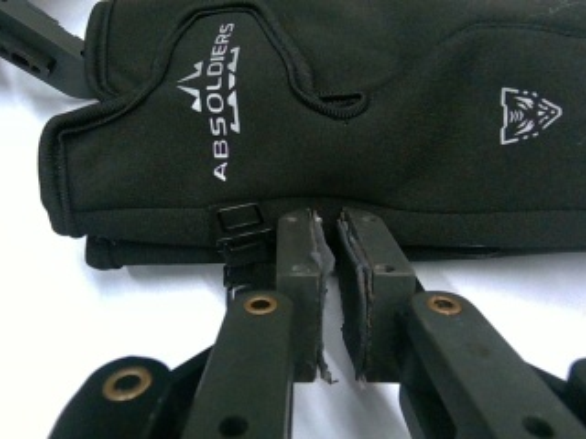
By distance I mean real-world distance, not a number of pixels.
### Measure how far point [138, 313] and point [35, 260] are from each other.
42 millimeters

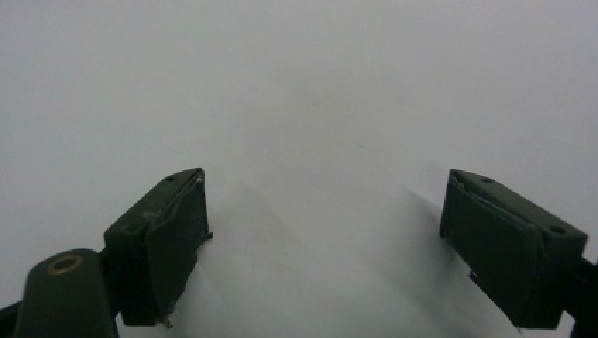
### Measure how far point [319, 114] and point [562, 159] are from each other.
104 millimeters

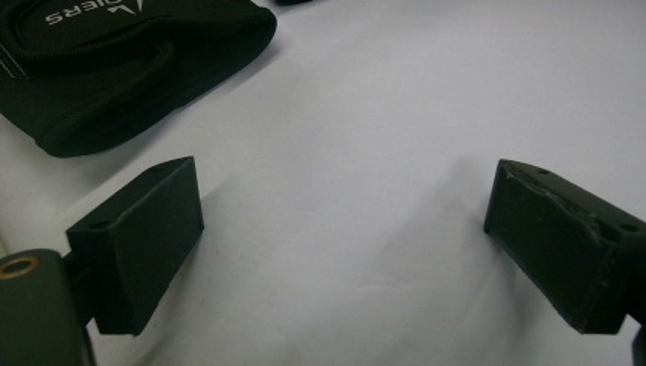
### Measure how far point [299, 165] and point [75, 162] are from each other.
74 millimeters

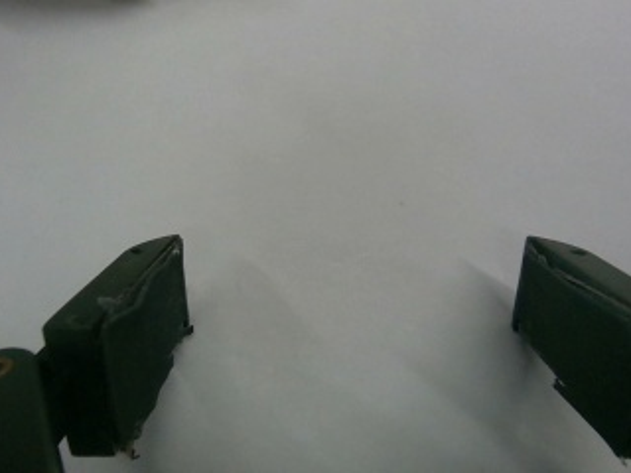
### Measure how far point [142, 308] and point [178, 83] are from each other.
103 millimeters

